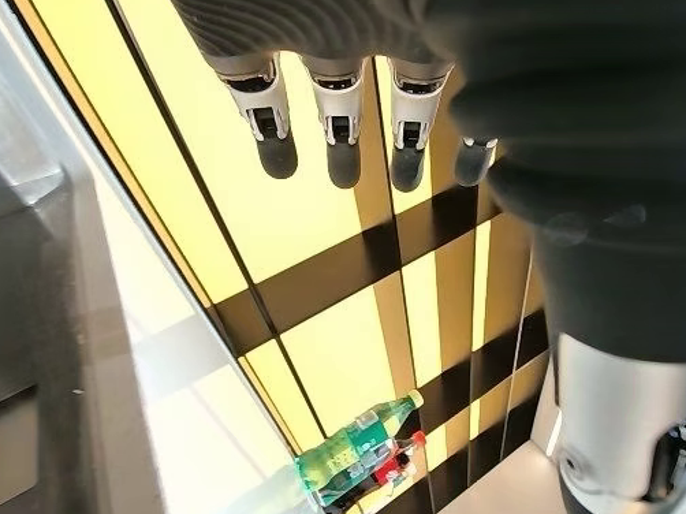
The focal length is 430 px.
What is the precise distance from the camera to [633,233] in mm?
54

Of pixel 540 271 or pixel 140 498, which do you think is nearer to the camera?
pixel 540 271

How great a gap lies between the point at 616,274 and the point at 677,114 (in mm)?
26

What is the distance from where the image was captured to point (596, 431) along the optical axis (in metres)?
0.104

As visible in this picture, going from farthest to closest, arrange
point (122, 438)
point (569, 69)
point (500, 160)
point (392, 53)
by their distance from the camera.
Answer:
point (122, 438)
point (392, 53)
point (500, 160)
point (569, 69)

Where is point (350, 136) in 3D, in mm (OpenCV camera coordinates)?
(3, -47, 167)

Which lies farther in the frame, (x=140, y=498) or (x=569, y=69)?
(x=140, y=498)

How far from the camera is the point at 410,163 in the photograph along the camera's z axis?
188mm

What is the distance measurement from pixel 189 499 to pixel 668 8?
0.169m

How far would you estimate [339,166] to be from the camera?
0.184m

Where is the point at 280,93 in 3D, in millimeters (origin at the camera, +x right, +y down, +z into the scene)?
(-19, -50, 135)

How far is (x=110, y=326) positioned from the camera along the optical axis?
0.568 feet

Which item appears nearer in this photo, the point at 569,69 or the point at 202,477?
the point at 569,69

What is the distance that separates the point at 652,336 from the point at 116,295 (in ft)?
0.618

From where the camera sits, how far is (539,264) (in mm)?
81

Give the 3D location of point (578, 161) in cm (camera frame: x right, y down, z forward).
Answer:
(3.0, -1.2, 5.3)

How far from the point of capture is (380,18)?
7.3cm

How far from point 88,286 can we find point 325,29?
6.53 inches

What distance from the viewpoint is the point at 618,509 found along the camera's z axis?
119mm

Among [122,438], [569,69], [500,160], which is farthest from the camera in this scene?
[122,438]

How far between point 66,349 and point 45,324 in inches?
0.77

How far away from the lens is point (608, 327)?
3.05 inches
